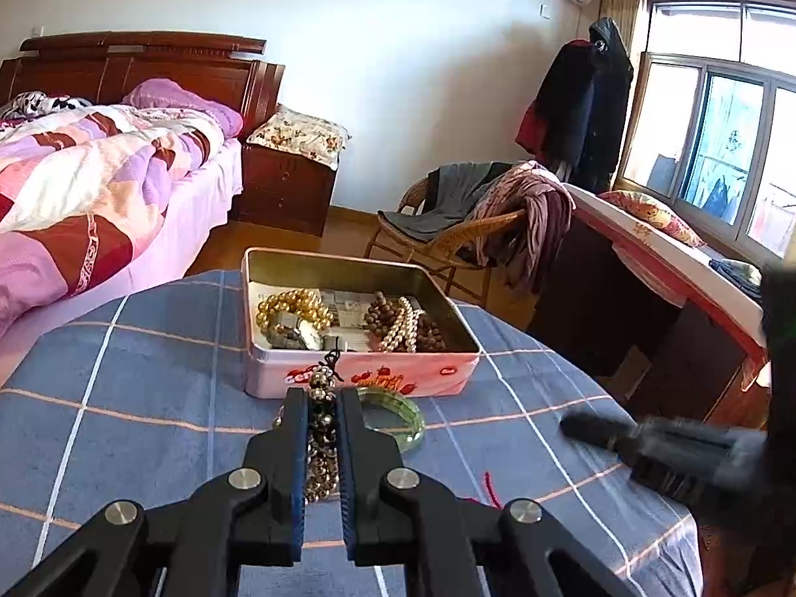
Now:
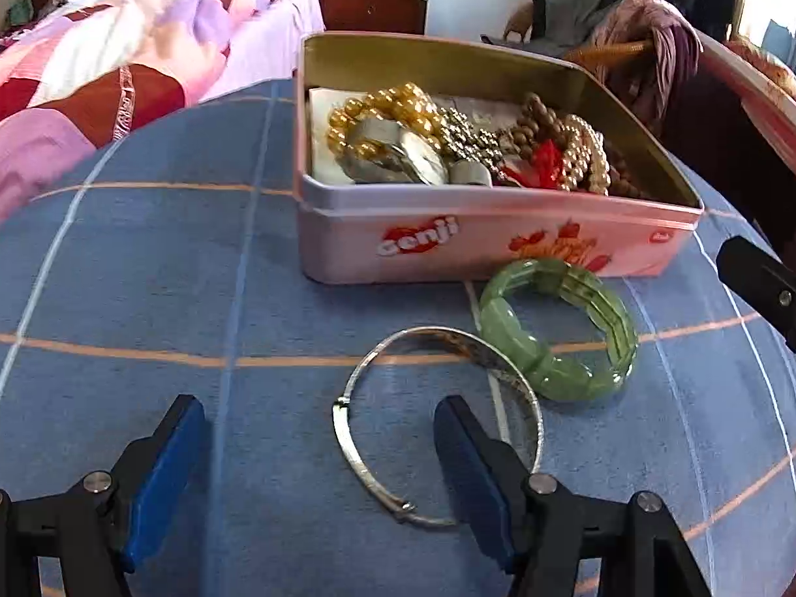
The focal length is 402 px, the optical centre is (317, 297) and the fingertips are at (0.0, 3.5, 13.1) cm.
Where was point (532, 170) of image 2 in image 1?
[375, 338]
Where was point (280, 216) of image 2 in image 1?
[230, 361]
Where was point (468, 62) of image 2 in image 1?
[346, 268]
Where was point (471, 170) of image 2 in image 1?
[335, 341]
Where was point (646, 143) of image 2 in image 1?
[455, 315]
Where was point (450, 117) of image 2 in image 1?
[329, 308]
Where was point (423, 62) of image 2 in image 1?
[318, 267]
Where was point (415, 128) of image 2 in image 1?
[307, 316]
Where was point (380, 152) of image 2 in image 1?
[286, 330]
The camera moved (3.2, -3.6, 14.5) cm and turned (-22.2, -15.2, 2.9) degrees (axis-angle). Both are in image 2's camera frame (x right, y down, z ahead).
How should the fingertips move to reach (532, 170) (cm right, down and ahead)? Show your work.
In image 1: (375, 338)
Lens distortion: too large to triangulate
Depth ~ 17.4 cm
Right of the camera ~ 10.8 cm
Down from the camera ~ -6.3 cm
From the fingertips = (right, down, depth) - fingertips = (10.8, -6.3, 17.4) - (0.0, 3.5, 13.1) = (10.8, -9.8, 4.3) cm
If I closed now, would that point be between the fingertips? no
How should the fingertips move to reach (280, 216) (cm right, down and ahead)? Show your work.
In image 1: (230, 361)
Lens distortion: small
Corrected for the turn = (230, 361) rotated by (22.2, 15.2, -2.9) degrees = (338, 204)
Shift in x = 338 - 280 = 58 px
Pixels from centre = 338 - 317 = 21 px
Depth = (focal length * move right - pixels from centre * move ahead) / shift = (402 * 3.2 - 21 * 14.5) / 58 = (1286.4 - 304.5) / 58 = 981.9 / 58 = 16.9 cm
Right of the camera = (x - centre x) * depth / focal length = (280 - 317) * 16.9 / 402 = -1.6 cm
Down from the camera = (y - centre y) * depth / focal length = (216 - 297) * 16.9 / 402 = -3.4 cm
From the fingertips = (right, down, depth) - fingertips = (-1.6, -3.4, 16.9) - (0.0, 3.5, 13.1) = (-1.6, -6.9, 3.8) cm
If I closed now, would that point be between the fingertips? no
